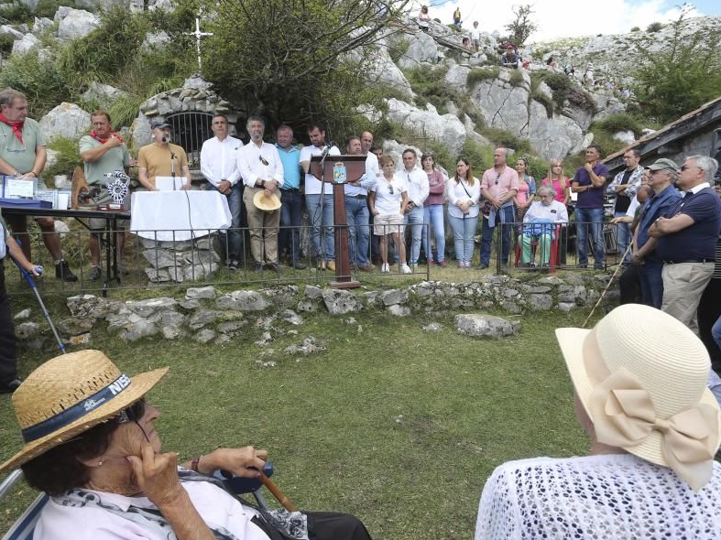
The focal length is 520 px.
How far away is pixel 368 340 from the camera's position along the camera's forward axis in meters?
6.26

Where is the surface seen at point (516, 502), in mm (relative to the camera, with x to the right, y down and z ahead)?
(414, 617, 1346)

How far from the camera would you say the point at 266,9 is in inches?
337

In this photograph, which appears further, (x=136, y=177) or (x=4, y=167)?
(x=136, y=177)

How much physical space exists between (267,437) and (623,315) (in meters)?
3.41

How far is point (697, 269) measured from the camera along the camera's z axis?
5.09m

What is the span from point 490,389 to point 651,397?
3876mm

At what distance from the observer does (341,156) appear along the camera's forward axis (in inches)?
282

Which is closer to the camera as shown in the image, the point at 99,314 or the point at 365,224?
the point at 99,314

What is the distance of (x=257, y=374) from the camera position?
5.44 m

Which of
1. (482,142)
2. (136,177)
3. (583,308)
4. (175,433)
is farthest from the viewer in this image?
(482,142)

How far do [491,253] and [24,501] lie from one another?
780 centimetres

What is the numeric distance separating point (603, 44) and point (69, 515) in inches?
2355

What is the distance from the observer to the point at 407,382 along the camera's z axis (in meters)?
5.22

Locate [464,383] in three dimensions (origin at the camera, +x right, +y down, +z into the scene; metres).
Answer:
(1.05, 1.15, 5.19)

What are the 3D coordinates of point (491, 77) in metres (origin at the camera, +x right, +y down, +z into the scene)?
(6.15, -9.02, 24.11)

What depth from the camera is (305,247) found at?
8999mm

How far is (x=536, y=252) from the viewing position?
8.27m

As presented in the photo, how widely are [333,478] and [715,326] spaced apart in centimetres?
381

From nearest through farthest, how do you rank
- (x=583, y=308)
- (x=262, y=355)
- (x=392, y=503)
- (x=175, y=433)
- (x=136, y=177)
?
(x=392, y=503)
(x=175, y=433)
(x=262, y=355)
(x=583, y=308)
(x=136, y=177)

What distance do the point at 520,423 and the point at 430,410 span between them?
31.3 inches

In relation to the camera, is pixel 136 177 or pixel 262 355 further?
pixel 136 177

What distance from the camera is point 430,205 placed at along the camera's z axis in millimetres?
9163
